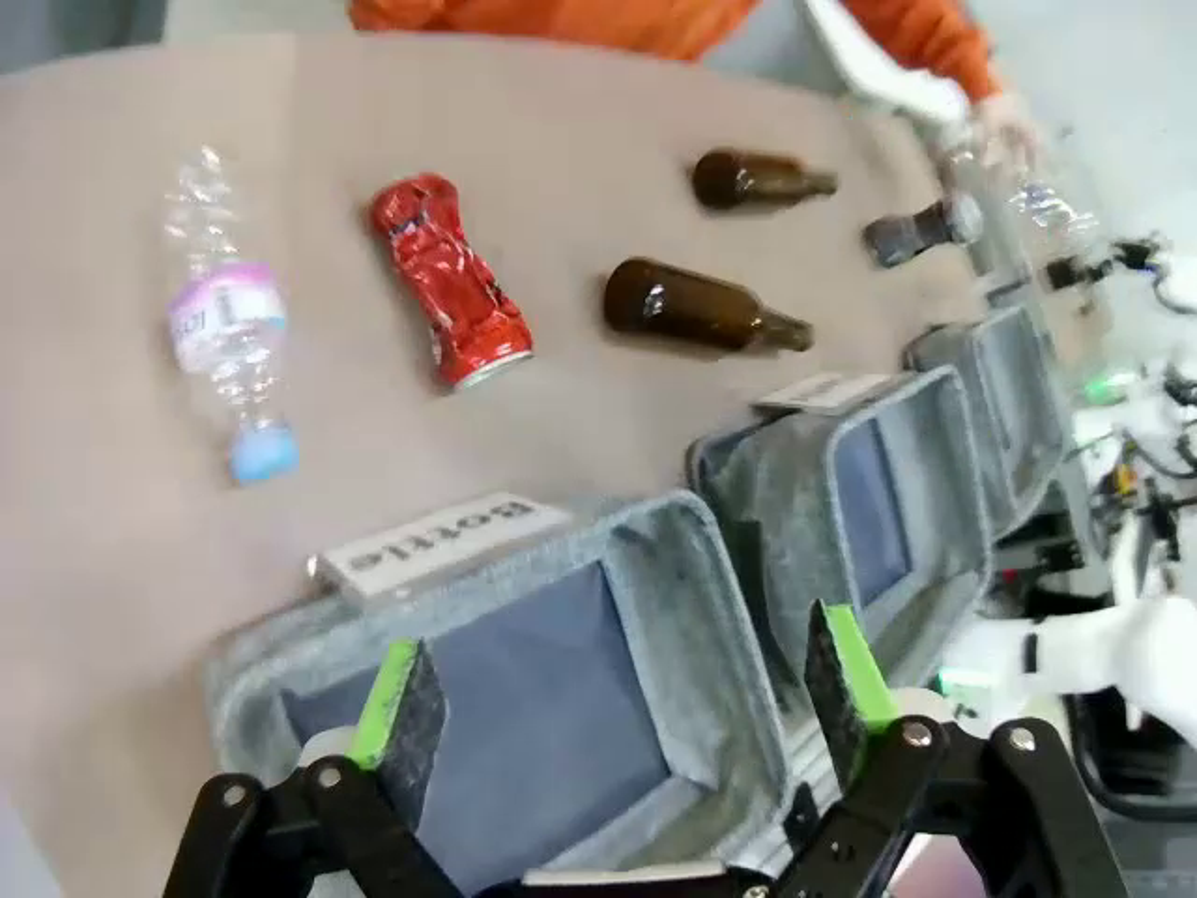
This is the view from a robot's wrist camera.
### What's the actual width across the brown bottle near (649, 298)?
about 4.5 centimetres

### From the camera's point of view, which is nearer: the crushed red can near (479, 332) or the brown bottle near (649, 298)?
the crushed red can

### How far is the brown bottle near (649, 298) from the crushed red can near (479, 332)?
about 12.6 centimetres

